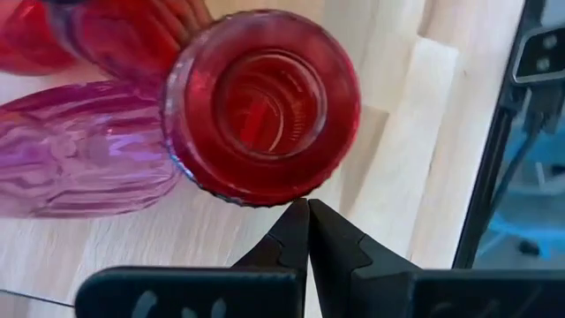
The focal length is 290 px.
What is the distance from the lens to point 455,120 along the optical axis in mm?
260

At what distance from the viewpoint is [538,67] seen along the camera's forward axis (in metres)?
0.24

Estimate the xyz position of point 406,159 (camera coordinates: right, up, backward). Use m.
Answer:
(0.109, 0.002, -0.254)

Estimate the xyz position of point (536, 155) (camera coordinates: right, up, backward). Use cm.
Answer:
(22.6, 0.5, -25.4)

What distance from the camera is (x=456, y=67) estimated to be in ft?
0.84

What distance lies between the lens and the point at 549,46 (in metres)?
0.23

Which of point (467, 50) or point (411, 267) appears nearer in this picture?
point (411, 267)

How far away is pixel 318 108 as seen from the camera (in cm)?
9.7

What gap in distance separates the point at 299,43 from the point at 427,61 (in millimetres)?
203

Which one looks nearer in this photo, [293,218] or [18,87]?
[293,218]

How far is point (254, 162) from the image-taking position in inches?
3.78

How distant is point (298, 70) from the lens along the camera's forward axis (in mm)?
96

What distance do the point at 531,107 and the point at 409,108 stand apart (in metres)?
0.11

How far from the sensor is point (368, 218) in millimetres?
253

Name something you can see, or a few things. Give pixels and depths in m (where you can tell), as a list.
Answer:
- pink vase [84,163]
- red vase [262,106]: 0.098 m

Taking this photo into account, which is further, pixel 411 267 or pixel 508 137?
pixel 508 137

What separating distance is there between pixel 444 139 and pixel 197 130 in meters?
0.24

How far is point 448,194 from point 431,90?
0.10m
